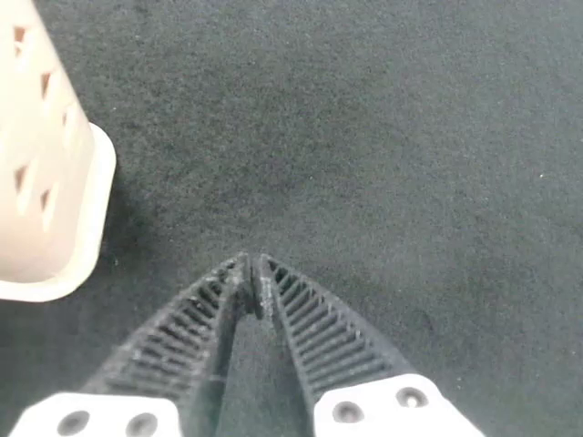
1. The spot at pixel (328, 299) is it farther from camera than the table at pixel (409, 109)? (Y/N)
N.
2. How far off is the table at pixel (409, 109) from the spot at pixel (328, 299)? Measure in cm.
12.4
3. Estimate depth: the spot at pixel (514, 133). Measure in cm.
20.4
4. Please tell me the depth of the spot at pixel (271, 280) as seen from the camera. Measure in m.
0.120
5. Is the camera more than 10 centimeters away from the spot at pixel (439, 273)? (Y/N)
Y.
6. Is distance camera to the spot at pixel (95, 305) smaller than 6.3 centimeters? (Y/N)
N.
